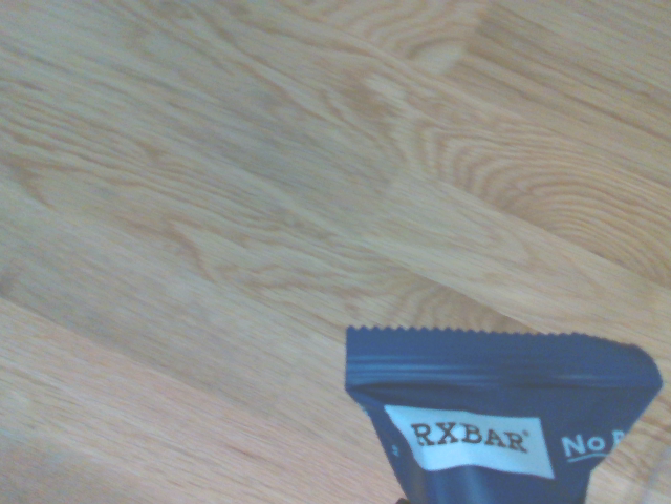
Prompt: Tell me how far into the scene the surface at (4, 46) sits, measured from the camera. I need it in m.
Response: 0.339 m.

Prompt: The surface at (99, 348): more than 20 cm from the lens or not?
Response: Yes.

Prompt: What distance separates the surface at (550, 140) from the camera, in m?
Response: 0.355 m.

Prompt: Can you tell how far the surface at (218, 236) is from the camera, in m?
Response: 0.338 m.

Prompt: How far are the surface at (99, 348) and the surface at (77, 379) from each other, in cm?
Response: 1.9 cm.

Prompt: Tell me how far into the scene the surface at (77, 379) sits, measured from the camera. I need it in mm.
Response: 328 mm.

